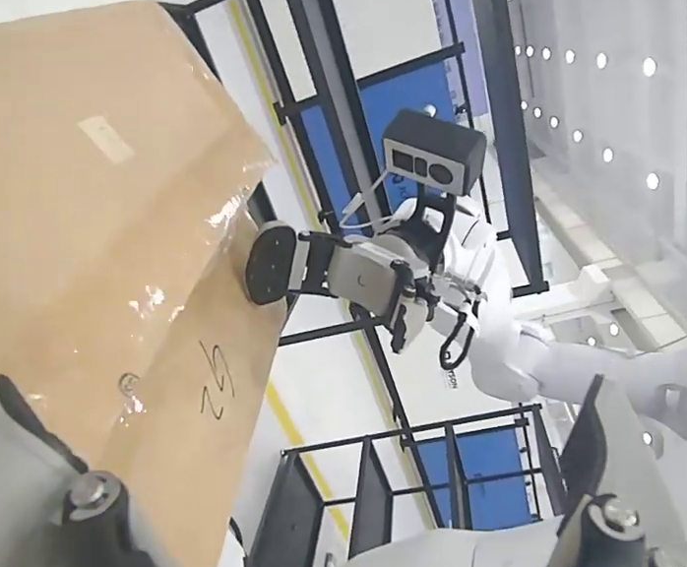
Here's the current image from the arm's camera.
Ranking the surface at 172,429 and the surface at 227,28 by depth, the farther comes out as the surface at 227,28.
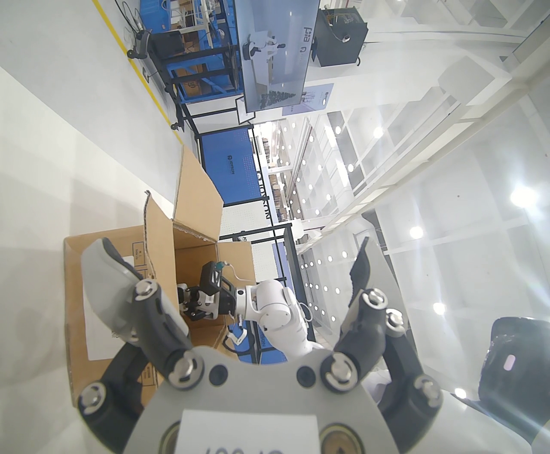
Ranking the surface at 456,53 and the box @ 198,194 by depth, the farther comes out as the surface at 456,53.
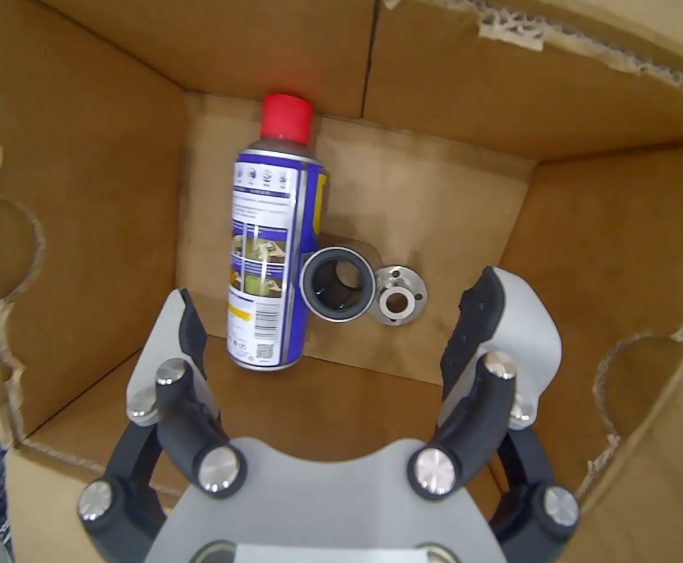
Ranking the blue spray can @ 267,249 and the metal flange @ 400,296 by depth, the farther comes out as the metal flange.
